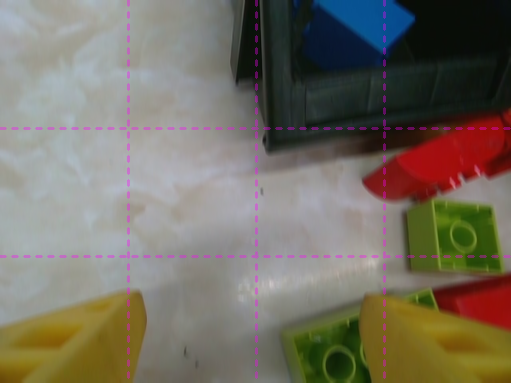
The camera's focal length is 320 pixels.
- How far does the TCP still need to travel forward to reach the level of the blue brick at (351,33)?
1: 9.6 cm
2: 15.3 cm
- 1: 9.6 cm
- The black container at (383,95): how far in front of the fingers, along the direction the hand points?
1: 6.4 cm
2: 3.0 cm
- 1: 6.4 cm
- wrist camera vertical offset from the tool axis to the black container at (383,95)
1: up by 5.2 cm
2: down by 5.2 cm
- 1: up by 5.2 cm
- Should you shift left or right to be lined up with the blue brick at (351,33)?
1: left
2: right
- 2: right
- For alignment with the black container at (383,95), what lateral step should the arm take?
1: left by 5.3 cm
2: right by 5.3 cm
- 2: right by 5.3 cm
